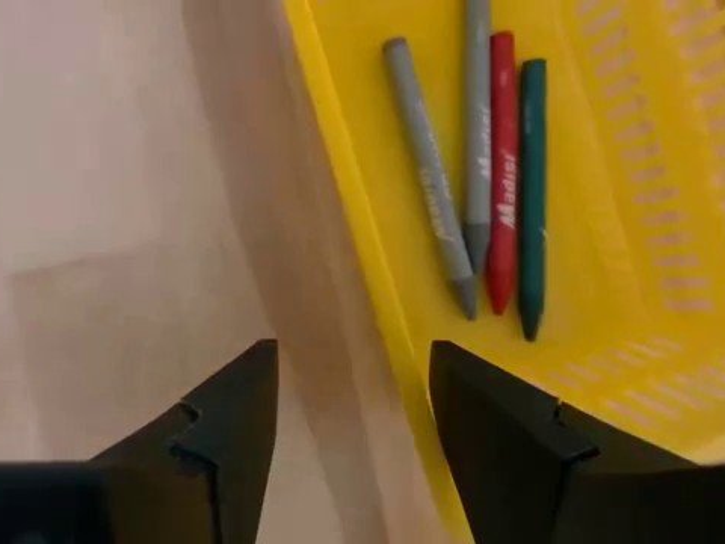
Do I correct left or right to get aligned with the grey crayon at pixel column 419, row 135?
Answer: right
So how far away from us is the yellow bin at pixel column 668, row 349 in this picture? Write numbers in words.
Answer: fourteen centimetres
You're looking through the wrist camera. How would you move to aim straight at the red crayon at pixel column 500, row 272? Write numbers in words.
Answer: four centimetres to the right, zero centimetres up
How far must I push the gripper forward so the fingertips line up with the grey crayon at pixel column 419, row 135? Write numbers in words.
Answer: six centimetres
